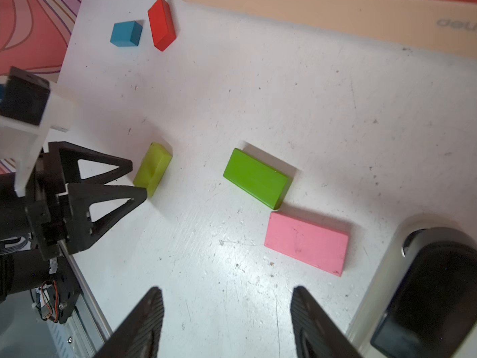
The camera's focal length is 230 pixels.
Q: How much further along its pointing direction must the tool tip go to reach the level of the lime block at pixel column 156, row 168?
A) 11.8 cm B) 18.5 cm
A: B)
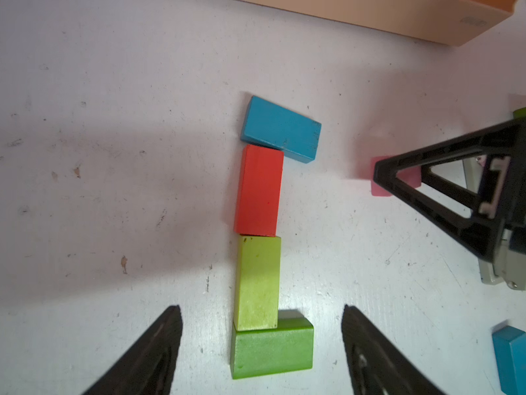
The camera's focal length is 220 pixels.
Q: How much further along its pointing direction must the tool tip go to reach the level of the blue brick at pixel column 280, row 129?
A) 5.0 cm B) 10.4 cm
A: B)
